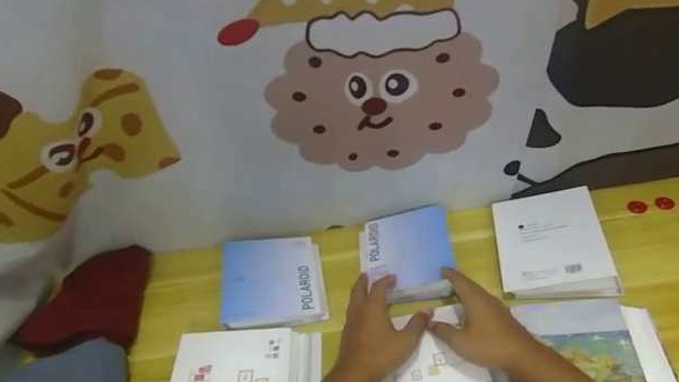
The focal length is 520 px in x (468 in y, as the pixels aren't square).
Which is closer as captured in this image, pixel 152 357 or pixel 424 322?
pixel 424 322

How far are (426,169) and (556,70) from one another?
0.713 feet

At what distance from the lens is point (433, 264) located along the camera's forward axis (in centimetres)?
64.8

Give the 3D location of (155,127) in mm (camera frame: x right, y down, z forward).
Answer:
(-203, -76, 633)

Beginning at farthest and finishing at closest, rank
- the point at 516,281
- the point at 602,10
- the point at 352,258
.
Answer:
the point at 352,258 > the point at 516,281 > the point at 602,10

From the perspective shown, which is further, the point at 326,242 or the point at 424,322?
the point at 326,242

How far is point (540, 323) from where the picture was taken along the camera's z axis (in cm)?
58.0

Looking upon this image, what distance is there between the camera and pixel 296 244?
752mm

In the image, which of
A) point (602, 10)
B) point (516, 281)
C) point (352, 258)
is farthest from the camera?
point (352, 258)

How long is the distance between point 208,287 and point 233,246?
77 mm

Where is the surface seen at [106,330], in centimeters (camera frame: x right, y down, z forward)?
(-28.2, 19.1, 67.1)

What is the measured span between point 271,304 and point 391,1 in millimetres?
405

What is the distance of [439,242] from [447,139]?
150mm

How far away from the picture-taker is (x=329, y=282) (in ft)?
2.34

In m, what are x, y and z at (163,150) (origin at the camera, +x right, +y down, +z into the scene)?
(-0.204, -0.051, 0.656)

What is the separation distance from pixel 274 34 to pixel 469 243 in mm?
391

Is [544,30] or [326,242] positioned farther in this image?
[326,242]

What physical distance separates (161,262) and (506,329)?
54.0cm

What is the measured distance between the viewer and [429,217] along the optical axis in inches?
28.47

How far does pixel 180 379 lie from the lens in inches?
23.00

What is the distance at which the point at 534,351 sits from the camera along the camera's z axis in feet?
1.58

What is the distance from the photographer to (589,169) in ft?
2.46

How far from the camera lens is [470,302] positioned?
543 millimetres
